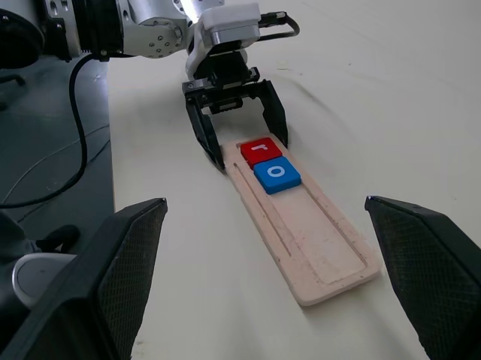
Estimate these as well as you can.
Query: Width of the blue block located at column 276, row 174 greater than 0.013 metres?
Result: Yep.
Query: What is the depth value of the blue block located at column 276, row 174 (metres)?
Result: 0.246 metres.
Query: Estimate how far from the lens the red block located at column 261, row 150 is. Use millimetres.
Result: Maybe 270 millimetres.
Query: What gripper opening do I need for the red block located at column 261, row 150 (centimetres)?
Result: Maybe 3.1 centimetres.
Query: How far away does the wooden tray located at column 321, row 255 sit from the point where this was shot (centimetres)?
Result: 19.9 centimetres or so.
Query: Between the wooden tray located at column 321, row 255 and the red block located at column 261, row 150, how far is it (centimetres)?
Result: About 11.1 centimetres, straight-line.
